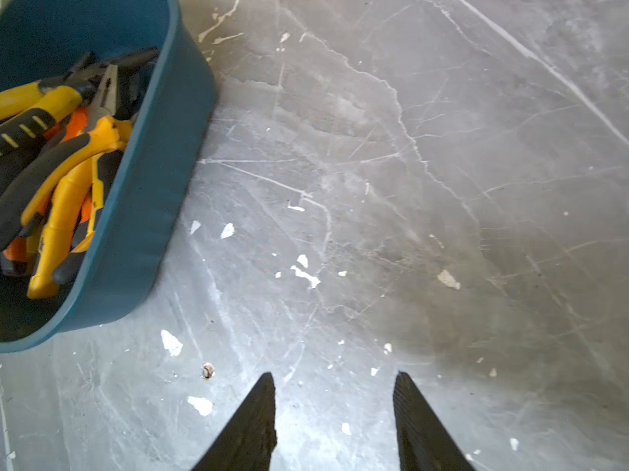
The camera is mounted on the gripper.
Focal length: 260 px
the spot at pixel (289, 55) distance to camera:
23.7cm.
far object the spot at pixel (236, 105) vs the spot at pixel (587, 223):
The spot at pixel (236, 105).
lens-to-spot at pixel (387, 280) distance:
18.4cm.
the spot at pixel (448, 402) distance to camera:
16.2cm.
